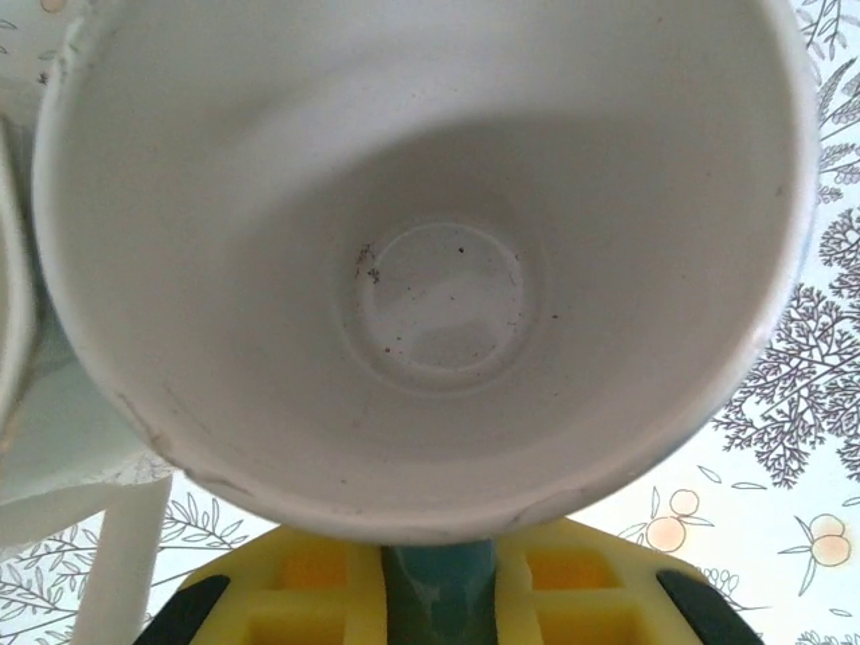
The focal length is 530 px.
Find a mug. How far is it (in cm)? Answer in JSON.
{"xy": [413, 269], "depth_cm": 14.8}
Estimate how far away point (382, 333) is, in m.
0.15
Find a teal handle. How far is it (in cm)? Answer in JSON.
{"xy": [440, 587], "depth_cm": 6.8}
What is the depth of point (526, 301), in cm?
14.0
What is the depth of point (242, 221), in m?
0.09
